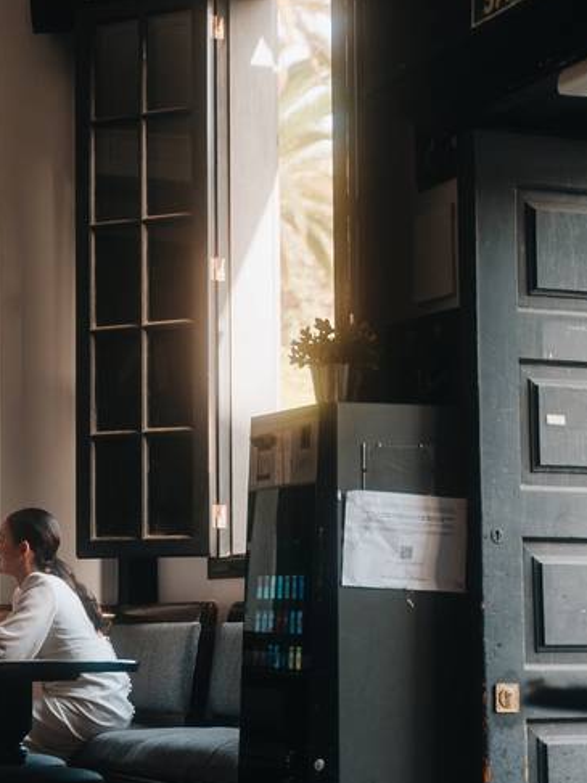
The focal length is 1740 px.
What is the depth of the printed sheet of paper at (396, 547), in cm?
460.9
